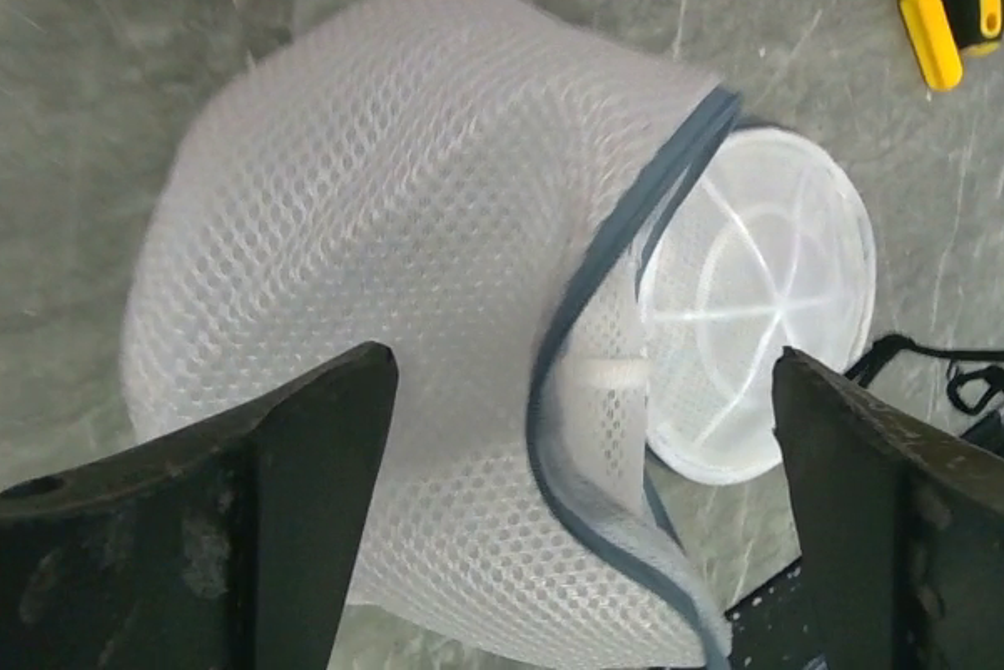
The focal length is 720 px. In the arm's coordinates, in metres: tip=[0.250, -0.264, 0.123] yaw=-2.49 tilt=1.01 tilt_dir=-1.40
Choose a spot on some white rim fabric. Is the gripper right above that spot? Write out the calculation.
White rim fabric: pixel (757, 276)
Spot straight below the gripper: (393, 314)
Offset right in the image ≈ 0.148 m
Offset up in the image ≈ 0.011 m
Image right, in the arm's axes = (cos(yaw), sin(yaw)) = (cos(-2.49), sin(-2.49)) = (-0.795, -0.606)
Image up, in the arm's axes = (-sin(yaw), cos(yaw)) = (0.606, -0.795)
Move = offset right * image right + offset up * image up = 0.148 * (-0.795, -0.606) + 0.011 * (0.606, -0.795) = (-0.111, -0.098) m
New position = tip + move = (0.250, -0.264) + (-0.111, -0.098) = (0.139, -0.362) m
Length of the move = sqrt((-0.111)^2 + (-0.098)^2) = 0.148 m
Lined up (within 0.02 m)? 0.148 >= 0.02, so no
